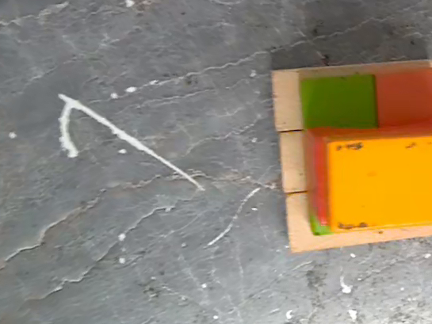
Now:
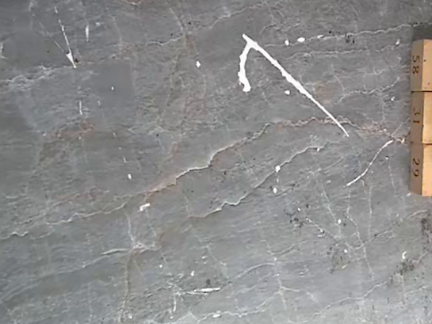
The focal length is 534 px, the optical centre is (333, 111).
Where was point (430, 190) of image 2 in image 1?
[301, 245]
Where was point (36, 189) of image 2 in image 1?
out of view
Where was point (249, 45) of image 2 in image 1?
[69, 105]
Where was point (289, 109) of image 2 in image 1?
[127, 170]
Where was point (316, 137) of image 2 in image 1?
[164, 196]
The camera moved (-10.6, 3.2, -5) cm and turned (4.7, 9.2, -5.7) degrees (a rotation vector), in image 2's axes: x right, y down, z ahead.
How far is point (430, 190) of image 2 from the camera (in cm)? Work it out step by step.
Match in image 1: (301, 245)
Lens distortion: small, but non-square pixels can throw off triangulation
Depth by eye ≈ 27.1 cm
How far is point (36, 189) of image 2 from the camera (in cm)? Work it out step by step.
Match in image 1: out of view, so can't triangulate
Depth by eye ≈ 22.7 cm
